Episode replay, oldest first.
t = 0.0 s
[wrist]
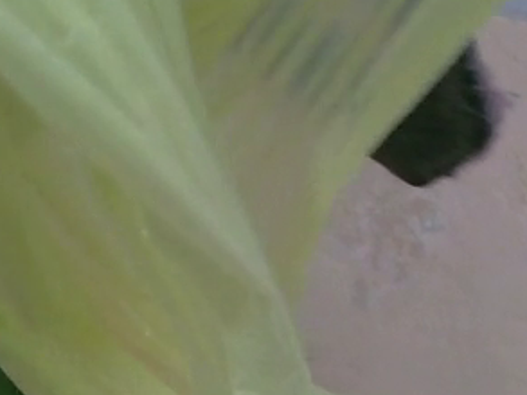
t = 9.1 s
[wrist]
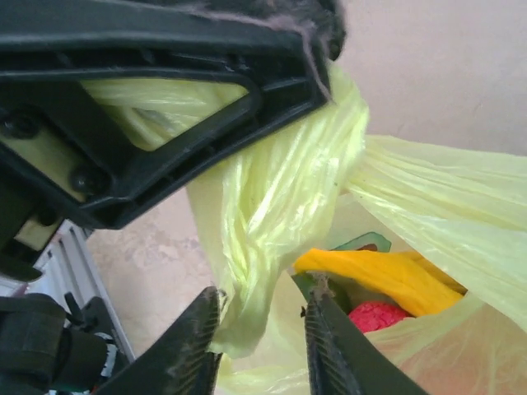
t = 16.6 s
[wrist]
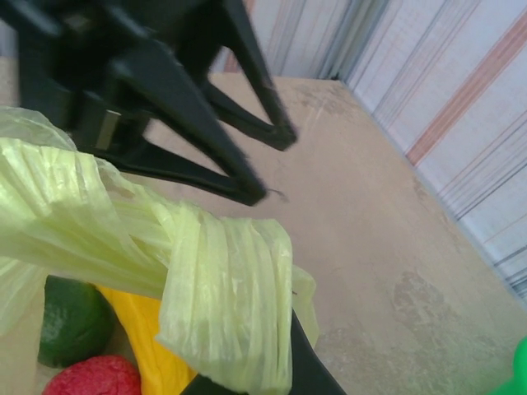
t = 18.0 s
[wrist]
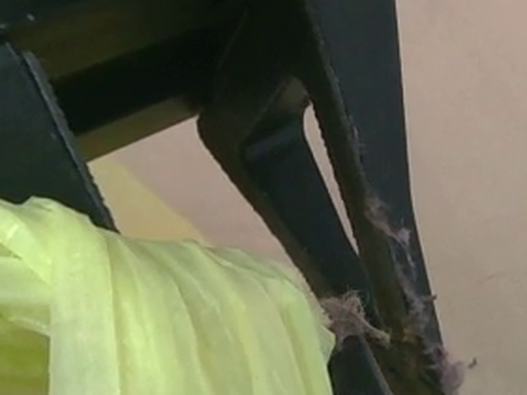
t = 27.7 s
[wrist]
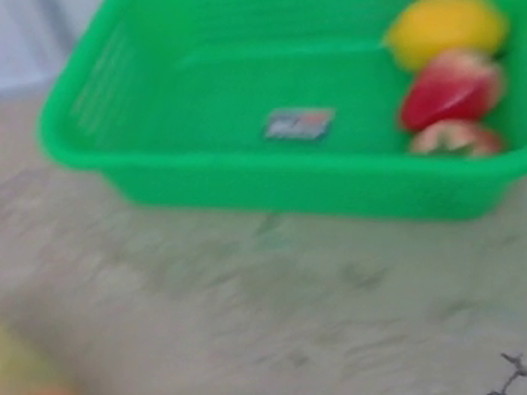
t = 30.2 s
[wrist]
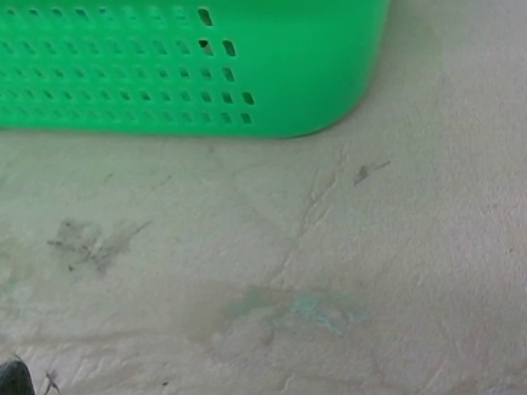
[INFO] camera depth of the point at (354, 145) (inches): 8
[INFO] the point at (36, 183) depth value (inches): 9
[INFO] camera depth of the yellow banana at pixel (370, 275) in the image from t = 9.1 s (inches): 10
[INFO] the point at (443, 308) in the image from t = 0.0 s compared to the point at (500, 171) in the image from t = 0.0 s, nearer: point at (443, 308) in the image from t = 0.0 s
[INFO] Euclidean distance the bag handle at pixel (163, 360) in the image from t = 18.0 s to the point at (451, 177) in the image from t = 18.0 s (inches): 15
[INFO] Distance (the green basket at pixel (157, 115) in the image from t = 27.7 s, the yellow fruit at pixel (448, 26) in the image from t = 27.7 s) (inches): 10
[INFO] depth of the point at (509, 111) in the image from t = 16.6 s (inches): 18
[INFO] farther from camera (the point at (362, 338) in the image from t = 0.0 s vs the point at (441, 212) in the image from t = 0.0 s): point at (441, 212) in the image from t = 0.0 s
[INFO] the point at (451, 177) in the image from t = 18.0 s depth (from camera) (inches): 17
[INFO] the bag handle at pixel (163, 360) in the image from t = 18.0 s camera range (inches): 3
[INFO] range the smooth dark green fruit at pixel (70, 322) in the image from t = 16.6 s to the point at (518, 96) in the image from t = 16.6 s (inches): 23
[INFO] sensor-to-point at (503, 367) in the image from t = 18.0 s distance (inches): 14
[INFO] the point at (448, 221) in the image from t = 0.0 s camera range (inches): 18
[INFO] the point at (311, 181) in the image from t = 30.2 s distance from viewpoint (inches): 8
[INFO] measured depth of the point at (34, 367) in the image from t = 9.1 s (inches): 12
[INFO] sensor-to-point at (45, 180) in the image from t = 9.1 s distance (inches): 4
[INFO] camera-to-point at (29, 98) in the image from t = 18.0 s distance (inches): 4
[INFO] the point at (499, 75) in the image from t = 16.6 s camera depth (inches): 18
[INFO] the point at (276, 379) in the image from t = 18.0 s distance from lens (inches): 3
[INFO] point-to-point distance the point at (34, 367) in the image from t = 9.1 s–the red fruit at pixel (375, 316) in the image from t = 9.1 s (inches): 12
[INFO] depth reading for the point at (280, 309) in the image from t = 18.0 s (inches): 3
